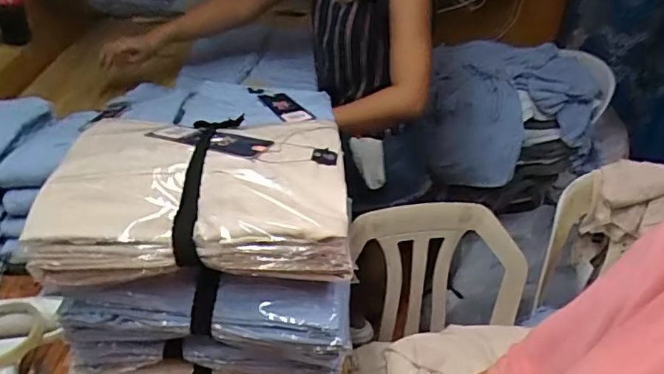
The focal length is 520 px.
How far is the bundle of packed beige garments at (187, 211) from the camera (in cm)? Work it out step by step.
Endpoints: (31, 207), (348, 203)
Physical span ≈ 29.0 cm
Span in the image = √((348 - 31)² + (207 - 203)²) = 317 px
Depth = focal length · physical span / span in the image = 520 · 29.0 / 317 = 47.6 cm
